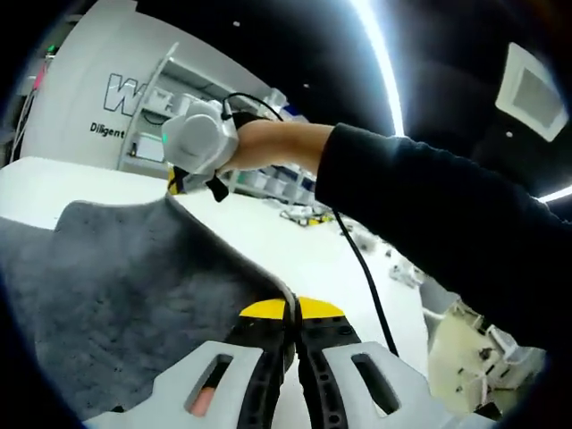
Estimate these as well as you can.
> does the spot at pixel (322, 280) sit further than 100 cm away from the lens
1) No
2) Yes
1
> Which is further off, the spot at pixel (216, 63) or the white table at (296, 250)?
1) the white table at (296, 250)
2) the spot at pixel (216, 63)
2
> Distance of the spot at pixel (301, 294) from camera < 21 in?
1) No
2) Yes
2
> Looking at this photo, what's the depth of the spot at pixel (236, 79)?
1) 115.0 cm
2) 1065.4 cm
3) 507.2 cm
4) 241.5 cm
4
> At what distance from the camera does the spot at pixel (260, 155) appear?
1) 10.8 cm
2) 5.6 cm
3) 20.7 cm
3
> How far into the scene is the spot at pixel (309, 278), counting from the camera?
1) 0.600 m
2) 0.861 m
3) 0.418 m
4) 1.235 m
3
